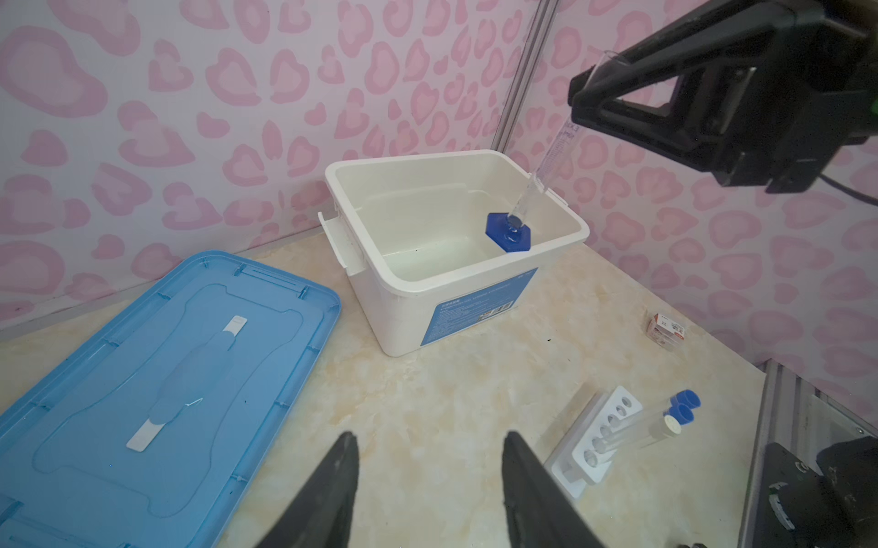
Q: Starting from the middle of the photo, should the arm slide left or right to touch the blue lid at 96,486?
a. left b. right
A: a. left
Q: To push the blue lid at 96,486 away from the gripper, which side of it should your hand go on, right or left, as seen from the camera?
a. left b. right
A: b. right
